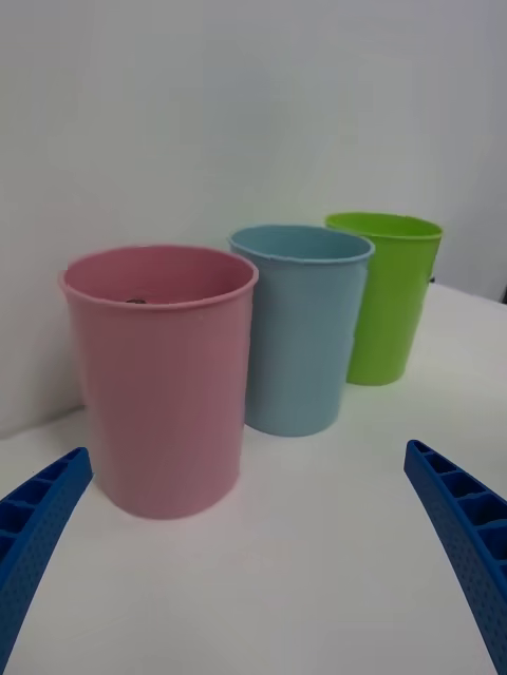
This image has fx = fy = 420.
Checking: how far is the pink bin at 164,386 from my camera right now (inches)?
Approximately 12.8in.
Which is the more distant of the point at 442,290 and the light blue bin at 302,333?
My answer is the point at 442,290.
What is the distance between the camera and the point at 345,17 (inches)?
Looks like 22.0in.
